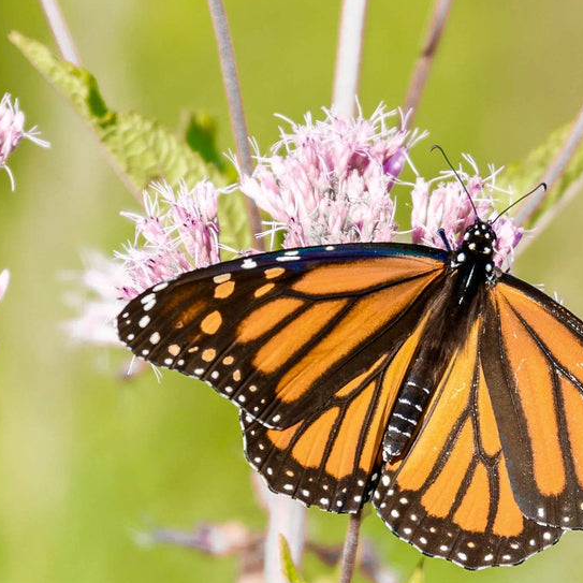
(1) Tell me how long the pink flower cluster located at (296, 205) is, end to end. (in centimetres) Digits only.
Solution: 6.1
(2) From the camera, how far is the pink flower cluster located at (296, 205), in centimetres? Digits only.
Solution: 24.3
(3) Estimate the distance from the camera to the monarch butterfly located at (439, 399). (in centimetres) Digits only.
Solution: 23.8
